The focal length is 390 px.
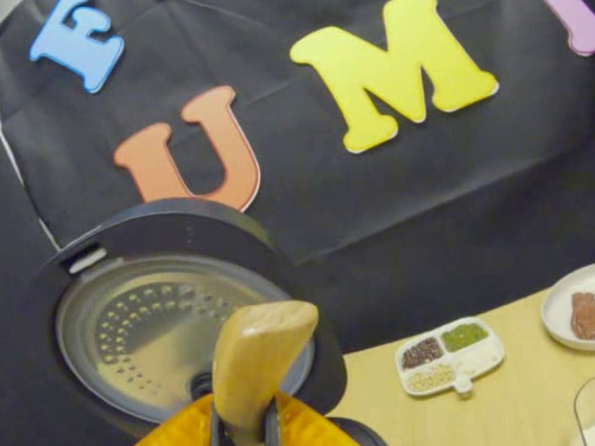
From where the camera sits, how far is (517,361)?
0.452 m

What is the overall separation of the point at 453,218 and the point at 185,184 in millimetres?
547

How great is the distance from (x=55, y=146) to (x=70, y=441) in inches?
35.24

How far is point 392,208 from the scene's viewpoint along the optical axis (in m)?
0.747

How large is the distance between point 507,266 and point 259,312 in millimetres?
766

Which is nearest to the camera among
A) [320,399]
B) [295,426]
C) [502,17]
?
[295,426]

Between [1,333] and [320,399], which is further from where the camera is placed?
[1,333]

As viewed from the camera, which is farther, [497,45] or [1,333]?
[1,333]

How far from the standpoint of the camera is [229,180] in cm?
74.6

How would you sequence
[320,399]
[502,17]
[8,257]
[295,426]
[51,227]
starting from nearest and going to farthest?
[295,426] < [320,399] < [502,17] < [8,257] < [51,227]

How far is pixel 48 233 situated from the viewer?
0.831 meters

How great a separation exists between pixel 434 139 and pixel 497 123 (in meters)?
0.148

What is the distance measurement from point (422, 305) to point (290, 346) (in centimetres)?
71.7

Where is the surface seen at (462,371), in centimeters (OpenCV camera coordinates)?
(24.6, 23.3, 47.5)

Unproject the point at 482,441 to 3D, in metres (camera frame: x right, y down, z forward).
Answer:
(0.230, 0.276, 0.335)

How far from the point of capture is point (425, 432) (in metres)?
0.396

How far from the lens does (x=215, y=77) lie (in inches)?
28.73

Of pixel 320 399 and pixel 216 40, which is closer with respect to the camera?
pixel 320 399

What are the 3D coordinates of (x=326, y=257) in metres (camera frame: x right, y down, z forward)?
(0.058, 0.078, 0.761)

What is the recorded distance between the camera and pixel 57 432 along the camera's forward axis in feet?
2.307

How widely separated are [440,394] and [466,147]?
522 millimetres

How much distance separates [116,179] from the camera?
0.784 metres

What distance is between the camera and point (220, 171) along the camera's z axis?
2.459 ft
